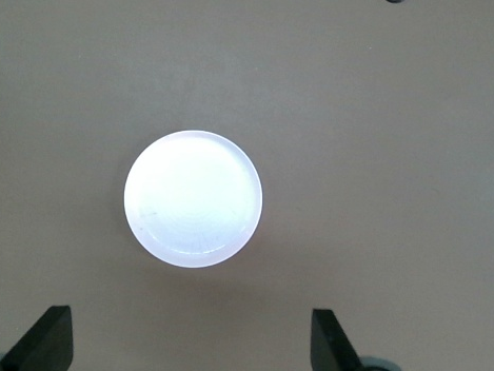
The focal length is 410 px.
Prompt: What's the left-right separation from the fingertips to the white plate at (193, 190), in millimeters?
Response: 26 to the left

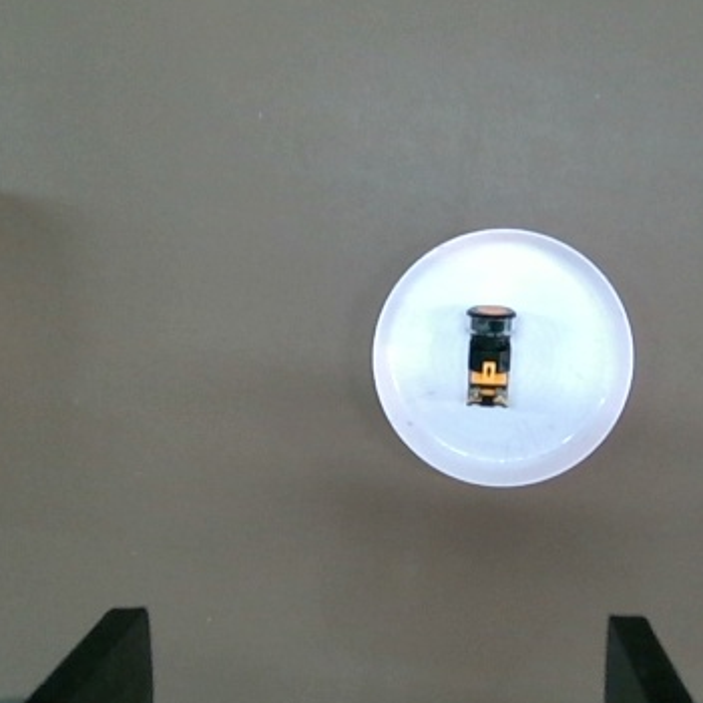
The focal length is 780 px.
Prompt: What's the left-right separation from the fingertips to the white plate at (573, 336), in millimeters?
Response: 114 to the right

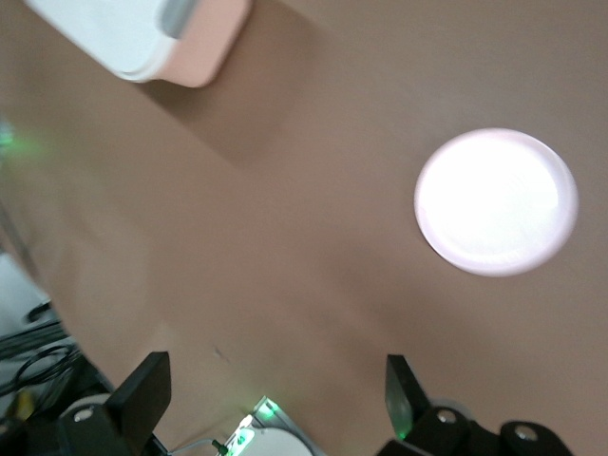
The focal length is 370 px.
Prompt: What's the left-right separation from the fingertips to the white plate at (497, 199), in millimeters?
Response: 265 to the right

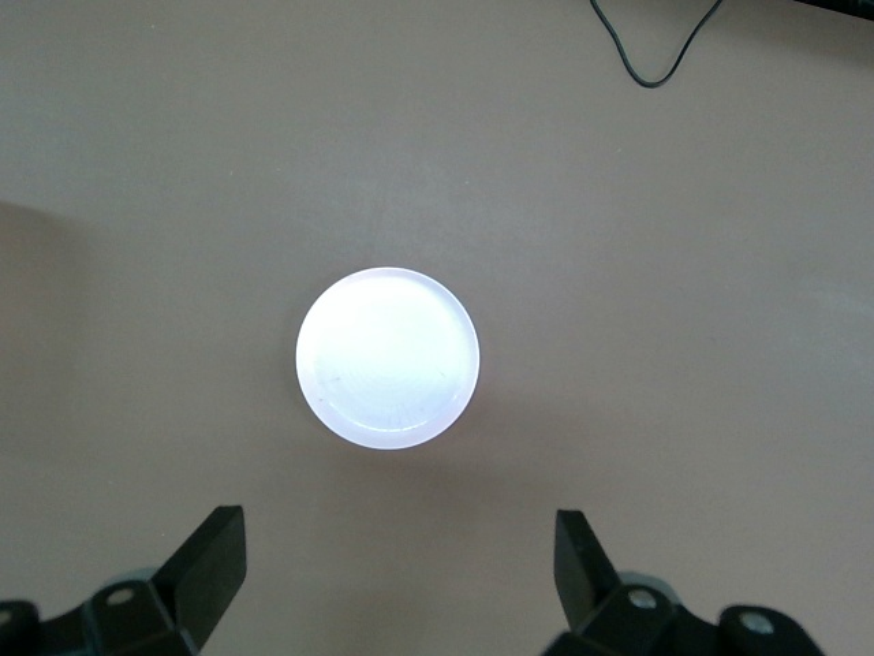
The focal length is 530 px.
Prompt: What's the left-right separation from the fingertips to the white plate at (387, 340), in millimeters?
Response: 40 to the left

